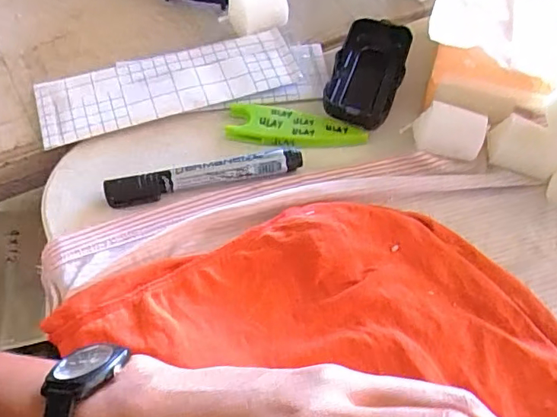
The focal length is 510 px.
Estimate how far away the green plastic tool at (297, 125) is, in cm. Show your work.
Edges: (225, 126), (364, 143)
Actual size across the view ≈ 10.6 cm
Apparent size = sqrt((364 - 225)^2 + (143 - 126)^2) = 140 px
Depth = focal length * actual size / apparent size = 510 * 10.6 / 140 = 38.6 cm
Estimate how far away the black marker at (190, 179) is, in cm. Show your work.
Edges: (105, 196), (302, 160)
Actual size across the view ≈ 13.9 cm
Apparent size = sqrt((302 - 105)^2 + (196 - 160)^2) = 200 px
Depth = focal length * actual size / apparent size = 510 * 13.9 / 200 = 35.4 cm
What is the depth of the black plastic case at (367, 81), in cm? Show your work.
Edges: (386, 21), (348, 123)
Actual size across the view ≈ 9.0 cm
Apparent size = sqrt((386 - 348)^2 + (123 - 21)^2) = 109 px
Depth = focal length * actual size / apparent size = 510 * 9.0 / 109 = 42.1 cm
